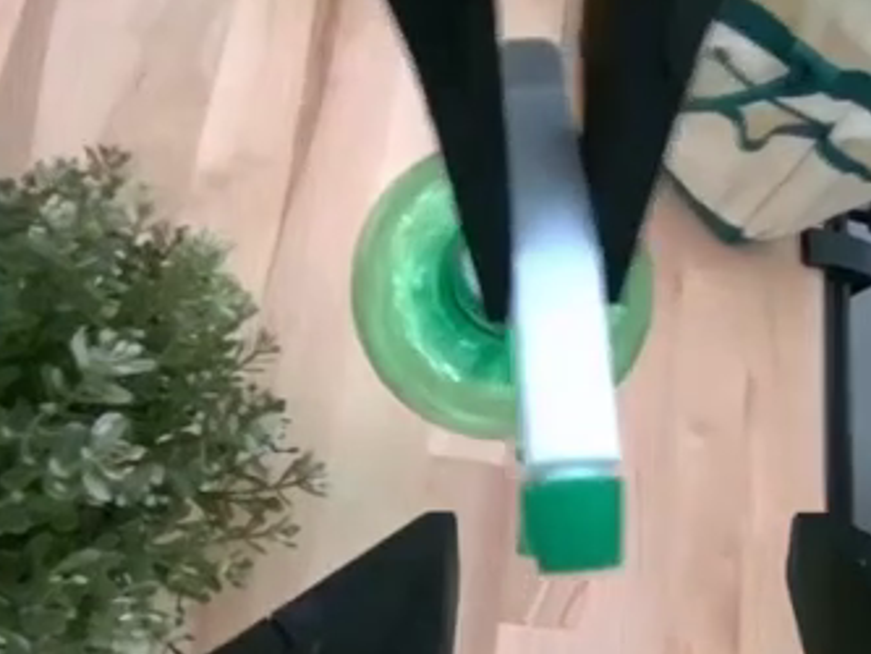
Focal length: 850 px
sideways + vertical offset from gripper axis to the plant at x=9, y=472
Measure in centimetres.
left: 13.6; down: 2.4
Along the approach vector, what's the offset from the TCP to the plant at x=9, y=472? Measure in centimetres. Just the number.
8.1
